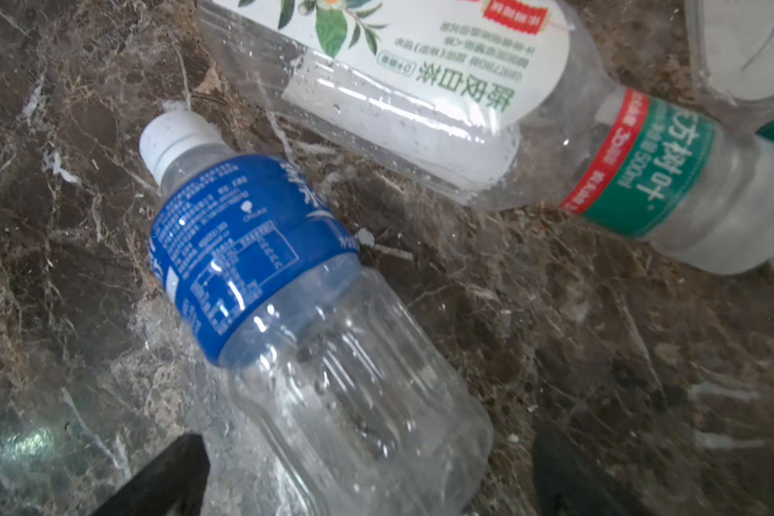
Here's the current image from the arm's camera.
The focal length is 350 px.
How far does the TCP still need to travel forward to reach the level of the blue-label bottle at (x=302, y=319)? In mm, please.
20 mm in the pointing direction.
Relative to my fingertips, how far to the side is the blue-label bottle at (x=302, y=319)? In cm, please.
It's 1.8 cm to the left.
